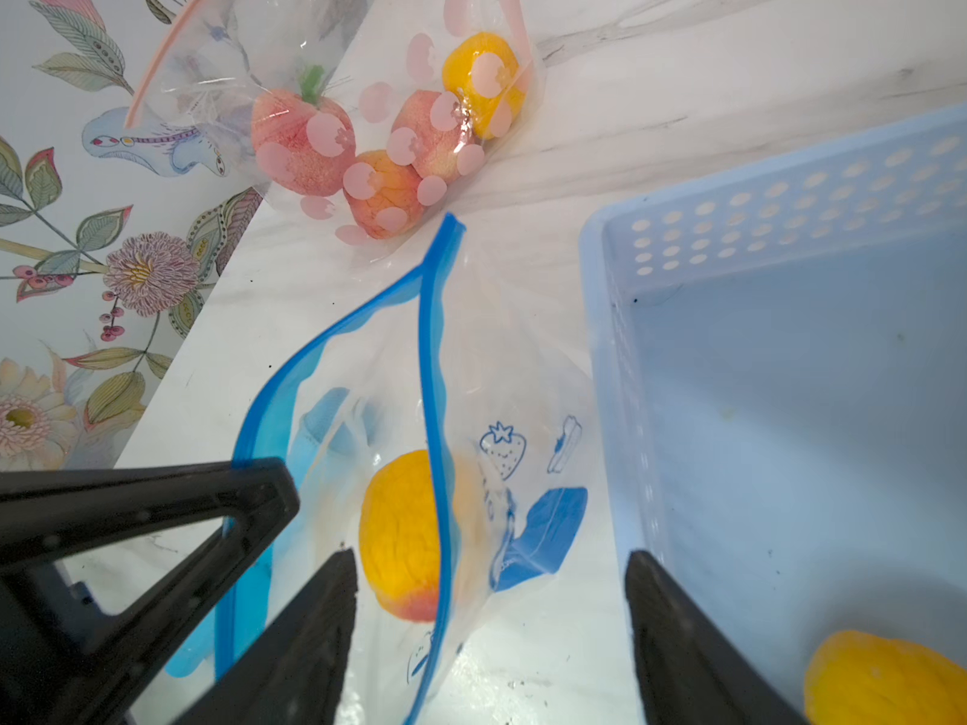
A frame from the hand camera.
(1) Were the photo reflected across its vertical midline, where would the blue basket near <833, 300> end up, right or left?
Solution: left
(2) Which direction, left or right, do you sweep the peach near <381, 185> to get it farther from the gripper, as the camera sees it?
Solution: left
